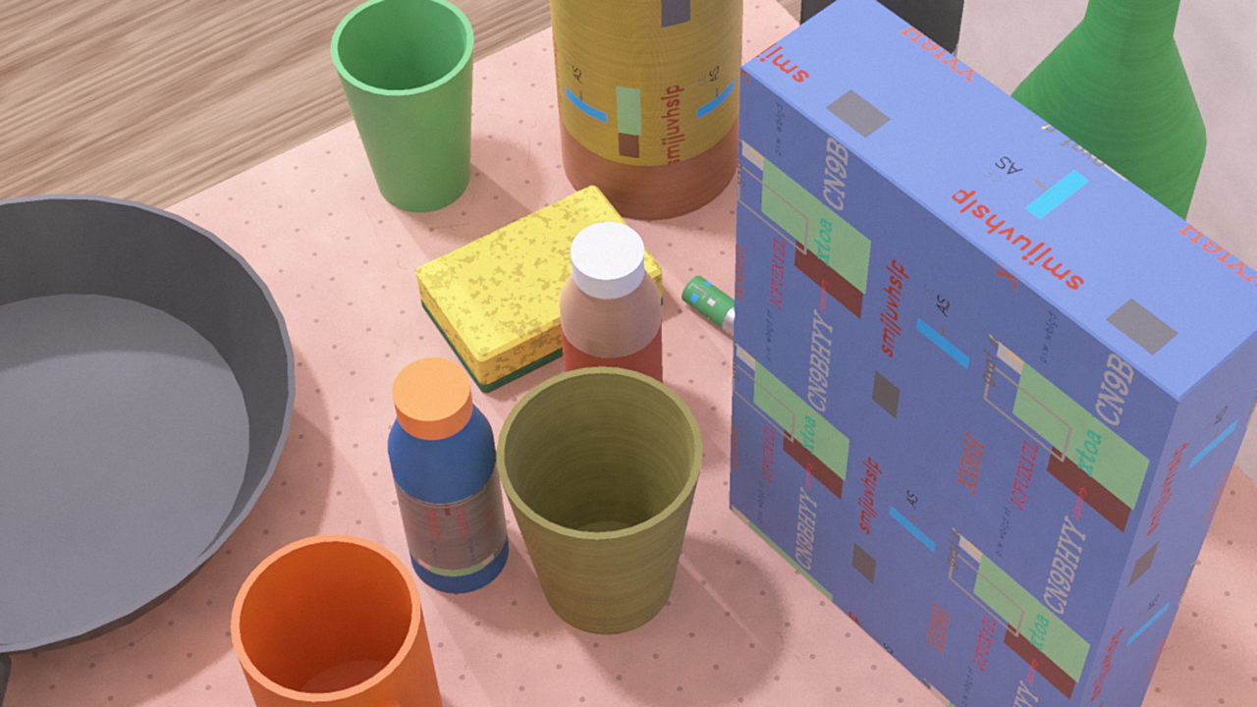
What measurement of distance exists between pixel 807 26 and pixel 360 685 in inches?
11.14

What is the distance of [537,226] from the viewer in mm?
967

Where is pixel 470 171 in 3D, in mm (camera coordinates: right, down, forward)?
(-78, -90, 1026)

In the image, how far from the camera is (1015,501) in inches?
27.88

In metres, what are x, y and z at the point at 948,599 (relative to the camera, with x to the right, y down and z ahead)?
(0.122, 0.094, 0.791)

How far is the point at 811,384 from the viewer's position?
77.6 centimetres

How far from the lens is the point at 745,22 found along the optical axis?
1082 mm

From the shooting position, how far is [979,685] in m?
0.813

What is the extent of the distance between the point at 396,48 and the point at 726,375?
0.730 ft

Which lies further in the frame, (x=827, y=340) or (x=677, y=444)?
(x=677, y=444)

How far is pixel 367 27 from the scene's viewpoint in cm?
97.1

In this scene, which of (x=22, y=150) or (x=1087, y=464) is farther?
(x=22, y=150)

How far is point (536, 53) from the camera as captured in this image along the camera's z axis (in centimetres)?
107.2

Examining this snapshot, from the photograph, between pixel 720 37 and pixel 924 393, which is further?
pixel 720 37

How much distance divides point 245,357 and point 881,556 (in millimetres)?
311

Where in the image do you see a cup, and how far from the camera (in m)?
(602, 482), 0.881 m

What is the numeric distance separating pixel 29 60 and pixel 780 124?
5.943 feet

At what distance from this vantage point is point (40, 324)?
0.971 meters
